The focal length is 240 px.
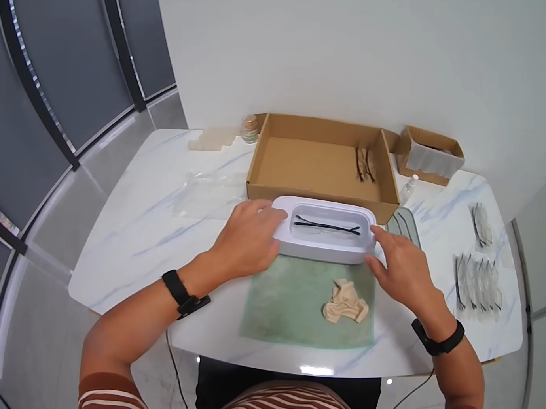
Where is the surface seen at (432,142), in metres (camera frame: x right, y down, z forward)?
(0.454, -0.177, 0.571)

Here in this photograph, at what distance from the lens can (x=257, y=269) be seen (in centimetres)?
36.5

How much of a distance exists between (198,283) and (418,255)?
1.078ft

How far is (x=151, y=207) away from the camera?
54.6 centimetres

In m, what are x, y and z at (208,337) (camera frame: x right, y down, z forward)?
(-0.119, 0.245, 0.390)

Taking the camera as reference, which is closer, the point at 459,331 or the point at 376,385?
the point at 459,331

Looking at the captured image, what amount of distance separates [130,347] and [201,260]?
0.562 feet

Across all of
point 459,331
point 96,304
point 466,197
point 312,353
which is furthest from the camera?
point 466,197

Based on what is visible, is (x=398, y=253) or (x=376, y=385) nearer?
(x=398, y=253)

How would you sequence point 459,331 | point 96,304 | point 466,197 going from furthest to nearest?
point 466,197, point 96,304, point 459,331

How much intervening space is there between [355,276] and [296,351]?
0.618 feet

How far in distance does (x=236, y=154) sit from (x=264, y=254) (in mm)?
376

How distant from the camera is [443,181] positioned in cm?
57.9

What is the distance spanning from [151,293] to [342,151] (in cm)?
58.7

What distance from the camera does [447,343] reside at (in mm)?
245

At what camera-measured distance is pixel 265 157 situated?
0.639m

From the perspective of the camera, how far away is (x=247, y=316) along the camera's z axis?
16.38 inches

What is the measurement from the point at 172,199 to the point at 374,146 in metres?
0.561

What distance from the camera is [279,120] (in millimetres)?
639

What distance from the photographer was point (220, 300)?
432mm

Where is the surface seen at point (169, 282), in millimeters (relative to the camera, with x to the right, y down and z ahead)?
(-151, 113, 321)

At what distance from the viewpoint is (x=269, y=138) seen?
0.690 meters

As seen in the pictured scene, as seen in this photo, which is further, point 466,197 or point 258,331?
point 466,197
